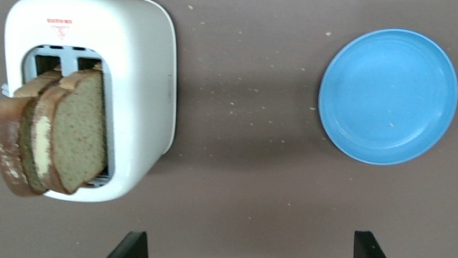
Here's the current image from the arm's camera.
Should an alarm that triggers when the white toaster at <73, 30> is right of the gripper in the camera view stay silent?
yes
If someone viewed this photo upside down, would the white toaster at <73, 30> look higher than the bread slice at <69, 131> to them?
no
